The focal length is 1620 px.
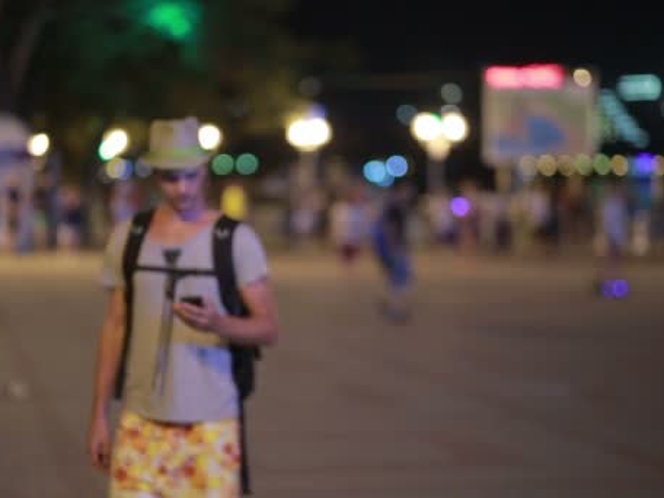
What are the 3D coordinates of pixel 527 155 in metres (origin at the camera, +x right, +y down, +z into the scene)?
(5.18, -2.49, 43.09)

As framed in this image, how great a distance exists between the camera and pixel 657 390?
41.8 ft

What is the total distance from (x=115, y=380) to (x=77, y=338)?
36.5 feet

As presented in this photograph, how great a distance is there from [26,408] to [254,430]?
1.88 m

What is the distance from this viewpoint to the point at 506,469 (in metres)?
9.23

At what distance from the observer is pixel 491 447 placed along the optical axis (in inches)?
393

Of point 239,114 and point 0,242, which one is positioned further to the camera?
point 239,114

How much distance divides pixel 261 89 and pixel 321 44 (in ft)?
13.3

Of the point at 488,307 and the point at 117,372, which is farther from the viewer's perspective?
the point at 488,307

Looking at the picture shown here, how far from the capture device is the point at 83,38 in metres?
40.6

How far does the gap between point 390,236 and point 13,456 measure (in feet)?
35.3

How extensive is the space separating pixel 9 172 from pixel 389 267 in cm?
1966

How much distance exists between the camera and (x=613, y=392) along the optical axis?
41.5 ft

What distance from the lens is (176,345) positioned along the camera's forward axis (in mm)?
5270

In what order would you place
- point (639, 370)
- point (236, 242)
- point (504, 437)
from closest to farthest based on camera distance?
point (236, 242) < point (504, 437) < point (639, 370)

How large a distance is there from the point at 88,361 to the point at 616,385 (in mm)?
4651

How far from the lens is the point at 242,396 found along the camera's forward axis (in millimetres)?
5393

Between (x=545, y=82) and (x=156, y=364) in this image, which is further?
(x=545, y=82)

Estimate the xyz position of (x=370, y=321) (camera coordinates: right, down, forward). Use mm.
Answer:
(459, 858, 19331)

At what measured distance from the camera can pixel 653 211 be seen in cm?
4248

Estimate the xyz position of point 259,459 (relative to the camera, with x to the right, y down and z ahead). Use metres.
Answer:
(-0.42, 1.23, 9.51)

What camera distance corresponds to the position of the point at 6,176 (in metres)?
37.3

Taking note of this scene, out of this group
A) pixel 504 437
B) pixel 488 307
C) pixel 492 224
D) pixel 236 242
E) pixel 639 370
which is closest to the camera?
pixel 236 242
